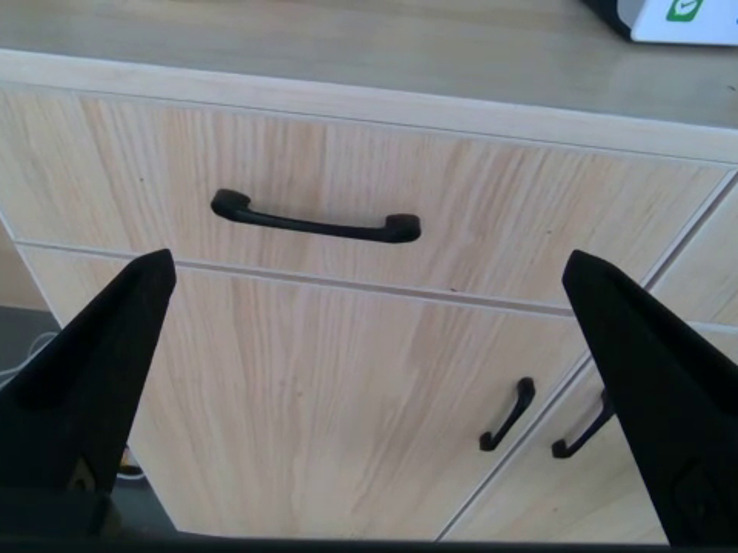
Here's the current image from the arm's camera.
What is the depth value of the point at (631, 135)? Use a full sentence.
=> From the viewpoint of this photo, the point at (631, 135) is 252 millimeters away.
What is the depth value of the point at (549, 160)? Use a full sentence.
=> From the viewpoint of this photo, the point at (549, 160) is 265 millimeters away.
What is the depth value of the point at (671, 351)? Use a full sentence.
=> From the viewpoint of this photo, the point at (671, 351) is 94 millimeters away.
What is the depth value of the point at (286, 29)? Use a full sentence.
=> From the viewpoint of this photo, the point at (286, 29) is 276 millimeters away.
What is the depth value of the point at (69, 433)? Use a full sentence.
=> From the viewpoint of this photo, the point at (69, 433) is 75 millimeters away.
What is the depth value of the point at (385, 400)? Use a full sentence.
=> From the viewpoint of this photo, the point at (385, 400) is 459 millimeters away.
